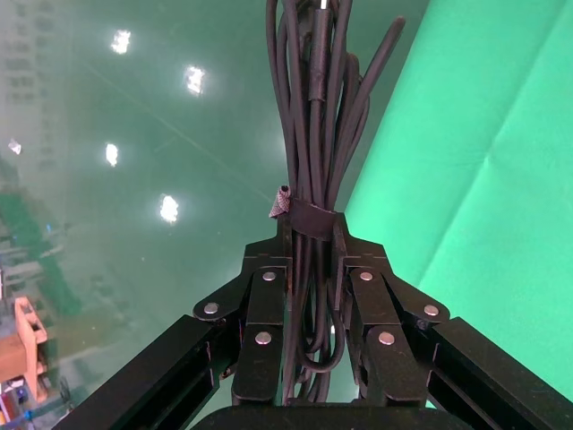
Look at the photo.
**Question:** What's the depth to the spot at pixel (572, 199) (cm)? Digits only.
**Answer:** 32.6

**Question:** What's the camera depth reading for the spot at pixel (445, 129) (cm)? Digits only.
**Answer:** 38.0

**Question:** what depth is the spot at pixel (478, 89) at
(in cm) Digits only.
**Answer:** 35.5

